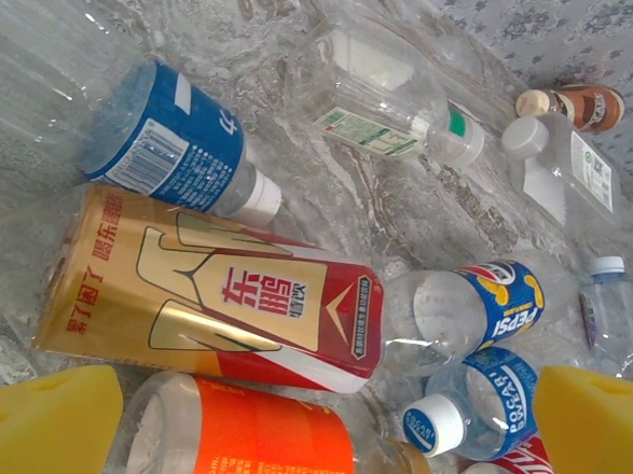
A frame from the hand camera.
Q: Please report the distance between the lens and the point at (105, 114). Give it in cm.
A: Its depth is about 15.2 centimeters.
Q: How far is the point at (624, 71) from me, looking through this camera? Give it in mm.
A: I'd estimate 522 millimeters.
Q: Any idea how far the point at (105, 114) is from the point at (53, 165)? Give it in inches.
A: approx 2.4 inches
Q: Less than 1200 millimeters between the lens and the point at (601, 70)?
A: yes
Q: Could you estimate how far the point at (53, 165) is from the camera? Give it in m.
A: 0.194 meters, roughly.
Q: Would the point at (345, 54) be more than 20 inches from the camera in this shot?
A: no
